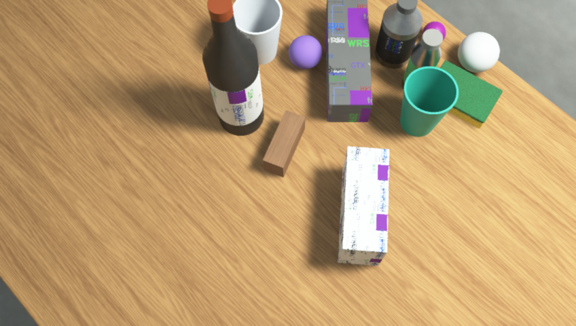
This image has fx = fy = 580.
The additional distance from the camera to the ball seen at <305, 51>, beyond the box seen at <364, 206>, is 14.0 cm.
The 3D distance between the ball seen at <305, 51> and the cup seen at <259, 22> comes to 10.2 cm.
The camera is separated from the block seen at <284, 143> by 90.4 cm.
In the real scene, the block seen at <284, 143> and the point at <183, 84> are separated by 22.2 cm, point to point.
The 3D distance between the point at <322, 246> and the box seen at <364, 206> comes to 11.3 cm.
The point at <402, 178> is at a depth of 92.8 cm.
Along the camera's viewing axis, the cup seen at <259, 22> is 98.8 cm out.
